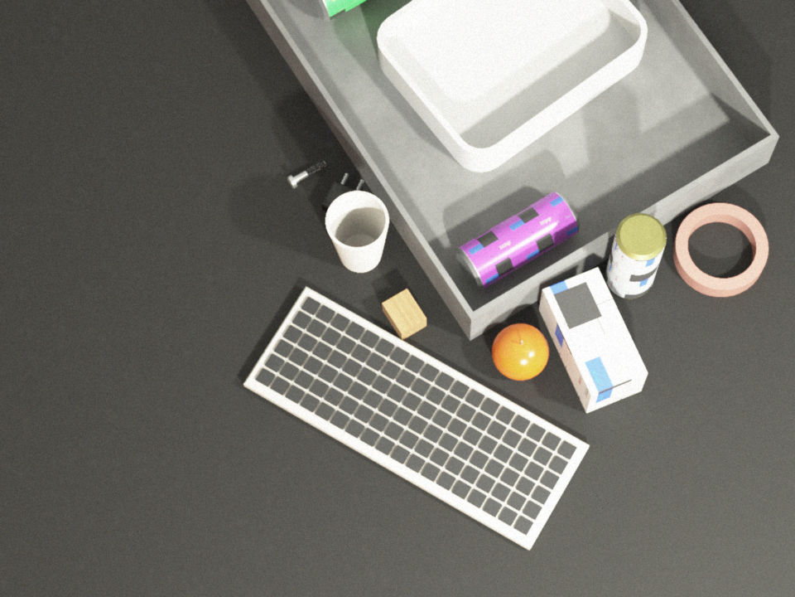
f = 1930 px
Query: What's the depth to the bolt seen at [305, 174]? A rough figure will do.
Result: 2.2 metres.
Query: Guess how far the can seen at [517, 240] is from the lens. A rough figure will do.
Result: 2.1 metres.
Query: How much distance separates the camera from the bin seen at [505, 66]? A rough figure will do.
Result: 2.2 metres.
